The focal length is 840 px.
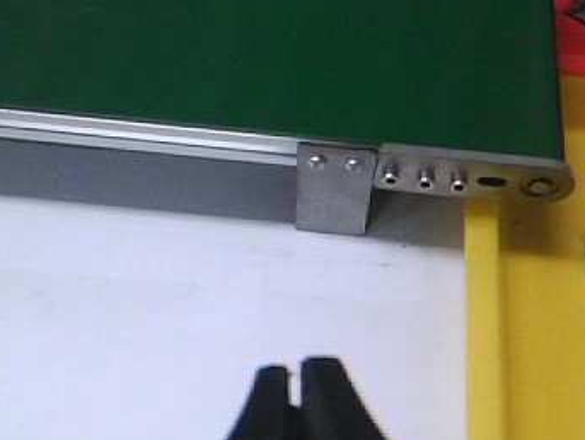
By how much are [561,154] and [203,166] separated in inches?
6.84

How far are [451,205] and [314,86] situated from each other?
0.329ft

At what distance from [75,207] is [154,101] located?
85mm

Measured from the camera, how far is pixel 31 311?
380 millimetres

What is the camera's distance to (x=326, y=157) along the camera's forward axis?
351 mm

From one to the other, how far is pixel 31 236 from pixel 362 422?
0.333 metres

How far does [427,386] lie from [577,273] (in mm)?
92

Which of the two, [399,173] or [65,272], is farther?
[65,272]

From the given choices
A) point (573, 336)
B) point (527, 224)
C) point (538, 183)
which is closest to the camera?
point (538, 183)

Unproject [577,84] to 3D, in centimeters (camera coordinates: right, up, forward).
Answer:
(14.2, 6.8, 41.9)

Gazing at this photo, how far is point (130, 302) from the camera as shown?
0.383m

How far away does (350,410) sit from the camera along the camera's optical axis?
9.7 centimetres

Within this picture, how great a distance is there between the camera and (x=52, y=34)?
1.218ft

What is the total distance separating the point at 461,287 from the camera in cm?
38.9

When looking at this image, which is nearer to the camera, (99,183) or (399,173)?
(399,173)

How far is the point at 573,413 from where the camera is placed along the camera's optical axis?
357 mm

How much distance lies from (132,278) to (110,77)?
93 mm

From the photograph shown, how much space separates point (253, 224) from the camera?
0.405 meters

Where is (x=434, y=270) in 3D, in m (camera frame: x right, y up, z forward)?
(0.066, -0.024, 0.394)

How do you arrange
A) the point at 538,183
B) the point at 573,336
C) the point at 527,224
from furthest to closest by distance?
the point at 527,224 > the point at 573,336 > the point at 538,183

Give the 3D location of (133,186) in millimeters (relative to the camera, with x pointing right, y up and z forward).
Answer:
(-79, 17, 416)

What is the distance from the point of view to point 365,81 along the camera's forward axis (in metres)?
0.361

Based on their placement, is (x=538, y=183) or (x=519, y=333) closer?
(x=538, y=183)
